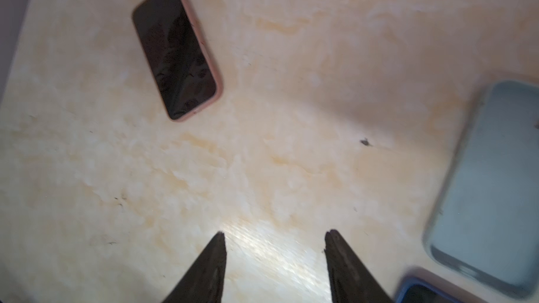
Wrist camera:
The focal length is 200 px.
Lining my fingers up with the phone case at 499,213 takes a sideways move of 17.6 cm right.
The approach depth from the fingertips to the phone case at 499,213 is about 5.3 cm.
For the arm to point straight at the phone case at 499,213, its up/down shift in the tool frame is 3.7 cm down.
